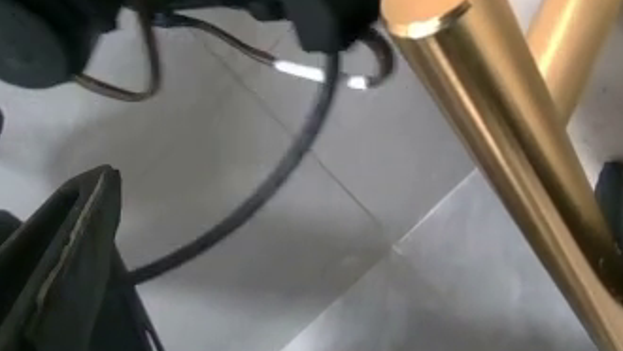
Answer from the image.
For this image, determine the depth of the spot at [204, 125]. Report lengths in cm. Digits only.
70.3
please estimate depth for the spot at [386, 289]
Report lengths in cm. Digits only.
91.3
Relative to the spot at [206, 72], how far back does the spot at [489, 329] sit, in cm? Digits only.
12.7
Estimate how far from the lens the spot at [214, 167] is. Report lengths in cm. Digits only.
73.7
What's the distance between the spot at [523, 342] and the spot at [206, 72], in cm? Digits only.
50.1
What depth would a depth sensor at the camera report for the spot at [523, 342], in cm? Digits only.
76.1
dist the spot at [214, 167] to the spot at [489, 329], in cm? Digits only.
40.9
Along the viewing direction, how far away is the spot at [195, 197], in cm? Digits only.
75.0
